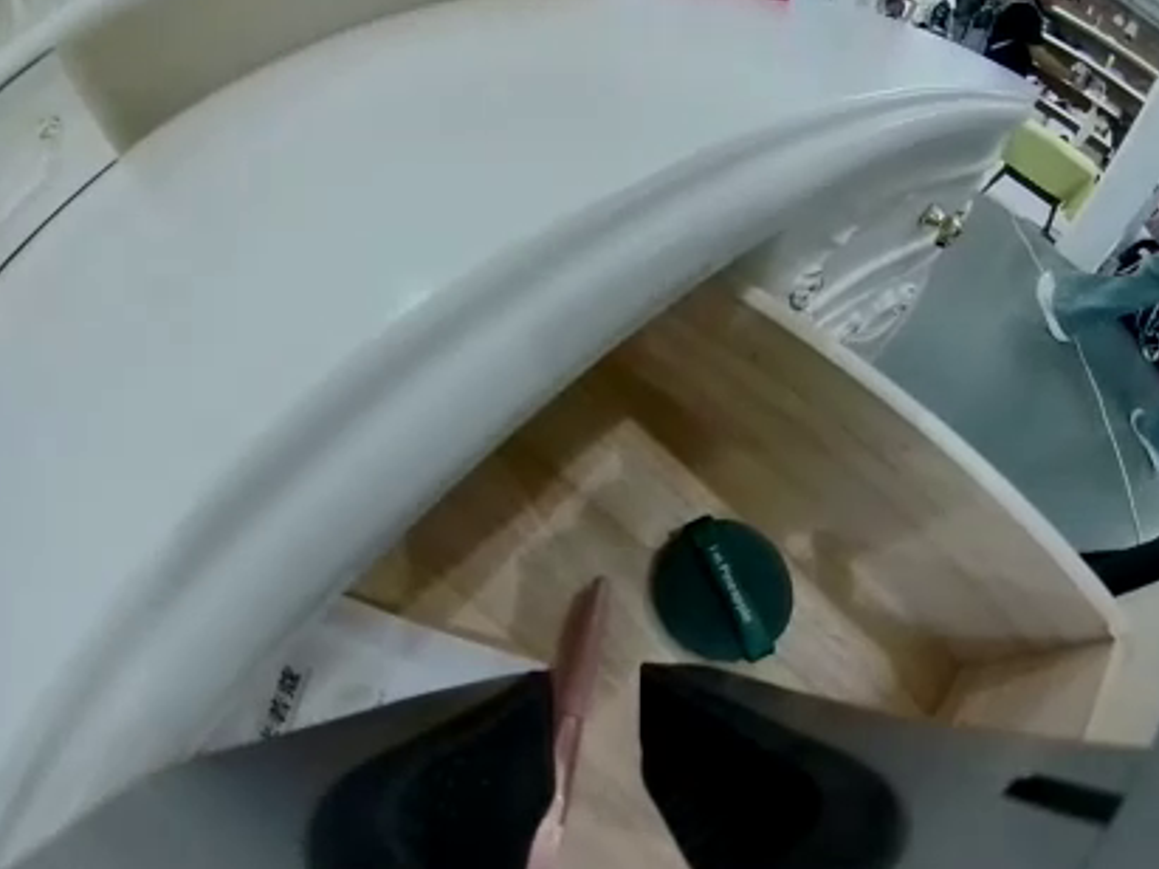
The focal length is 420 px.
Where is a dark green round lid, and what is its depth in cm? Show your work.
Position in the image: (720, 585)
Edge pixels: (649, 572), (791, 608)
Span in the image = sqrt((791 - 649)^2 + (608 - 572)^2) = 146 px
Real span ≈ 5.6 cm
Distance from the camera = focal length * real span / span in the image = 420 * 5.6 / 146 = 16.1 cm
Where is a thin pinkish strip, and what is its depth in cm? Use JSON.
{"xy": [571, 706], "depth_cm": 14.2}
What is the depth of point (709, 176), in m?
0.06
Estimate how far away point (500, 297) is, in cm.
4.8
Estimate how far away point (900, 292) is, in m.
0.30
